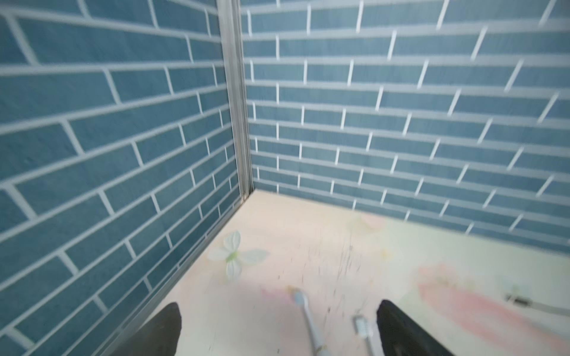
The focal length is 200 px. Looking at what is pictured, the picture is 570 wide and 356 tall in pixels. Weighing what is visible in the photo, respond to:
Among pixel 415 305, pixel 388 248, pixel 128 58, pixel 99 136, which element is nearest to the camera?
pixel 99 136

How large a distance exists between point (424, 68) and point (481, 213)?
1.026 ft

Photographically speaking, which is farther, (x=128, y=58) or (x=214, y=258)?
(x=214, y=258)

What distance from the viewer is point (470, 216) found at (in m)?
0.43

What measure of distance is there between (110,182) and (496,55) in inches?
23.95

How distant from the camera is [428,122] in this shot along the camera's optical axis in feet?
1.28

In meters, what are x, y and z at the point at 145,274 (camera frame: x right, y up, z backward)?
(-0.234, -0.138, -0.351)

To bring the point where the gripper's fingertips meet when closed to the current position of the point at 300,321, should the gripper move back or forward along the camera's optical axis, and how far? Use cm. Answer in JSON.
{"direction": "forward", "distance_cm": 19.6}

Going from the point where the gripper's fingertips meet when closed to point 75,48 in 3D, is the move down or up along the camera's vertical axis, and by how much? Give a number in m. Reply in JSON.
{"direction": "up", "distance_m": 0.196}

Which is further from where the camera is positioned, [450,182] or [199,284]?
[450,182]

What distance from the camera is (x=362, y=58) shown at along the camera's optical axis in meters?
0.38

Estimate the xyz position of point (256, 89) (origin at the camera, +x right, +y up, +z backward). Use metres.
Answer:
(-0.051, 0.221, -0.464)

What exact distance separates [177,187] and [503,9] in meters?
0.59

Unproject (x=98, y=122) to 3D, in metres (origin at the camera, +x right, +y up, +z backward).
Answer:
(-0.224, 0.080, -0.248)

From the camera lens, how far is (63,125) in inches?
8.53

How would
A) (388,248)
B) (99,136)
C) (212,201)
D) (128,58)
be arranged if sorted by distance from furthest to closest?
(212,201) → (388,248) → (128,58) → (99,136)

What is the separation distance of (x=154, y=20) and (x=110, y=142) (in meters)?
0.18

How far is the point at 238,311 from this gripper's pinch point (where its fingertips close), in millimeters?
247

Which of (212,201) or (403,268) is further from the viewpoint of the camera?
(212,201)

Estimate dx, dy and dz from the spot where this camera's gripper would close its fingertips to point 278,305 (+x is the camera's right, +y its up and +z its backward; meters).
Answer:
(0.000, -0.116, -0.214)

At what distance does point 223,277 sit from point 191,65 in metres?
0.37

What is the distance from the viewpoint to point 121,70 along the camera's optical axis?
0.871 ft

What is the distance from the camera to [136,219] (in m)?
0.32

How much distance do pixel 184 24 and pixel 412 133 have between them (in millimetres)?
464

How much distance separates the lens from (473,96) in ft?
1.15

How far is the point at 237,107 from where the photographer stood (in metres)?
0.49

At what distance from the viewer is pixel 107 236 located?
0.28 m
